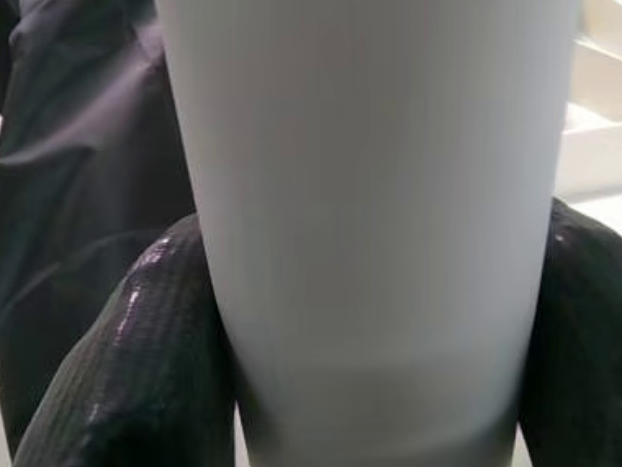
sensor-to-spot at 76,74 distance (mm): 399
the spot at 321,264 camera distance (mm): 58
the spot at 69,204 z-depth (mm): 325
estimated depth of the spot at 488,305 (mm): 62
the spot at 321,264 → the spot at 76,74 length (mm): 384
real distance the spot at 472,222 to the spot at 488,305 (mm): 10
estimated depth of the spot at 228,266 (mm): 64
